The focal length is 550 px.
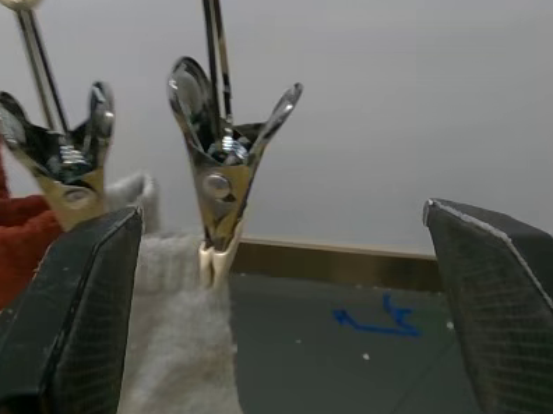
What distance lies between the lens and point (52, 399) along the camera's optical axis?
6.0 centimetres

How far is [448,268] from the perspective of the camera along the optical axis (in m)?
0.10

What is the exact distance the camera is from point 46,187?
0.14 meters

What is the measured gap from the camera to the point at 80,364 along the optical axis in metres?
0.07

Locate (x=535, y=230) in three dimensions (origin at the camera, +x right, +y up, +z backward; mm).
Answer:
(39, -3, -84)

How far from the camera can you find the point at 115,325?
0.09 m

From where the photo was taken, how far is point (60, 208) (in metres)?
0.14

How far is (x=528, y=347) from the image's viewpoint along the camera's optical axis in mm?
74

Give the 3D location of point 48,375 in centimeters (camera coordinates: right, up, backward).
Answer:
(-2.5, -1.9, -6.0)

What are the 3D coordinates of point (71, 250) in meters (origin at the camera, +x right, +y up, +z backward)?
(-0.030, -0.006, -0.078)

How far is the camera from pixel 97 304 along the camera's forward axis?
0.08 meters

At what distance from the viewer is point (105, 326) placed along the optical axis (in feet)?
0.26
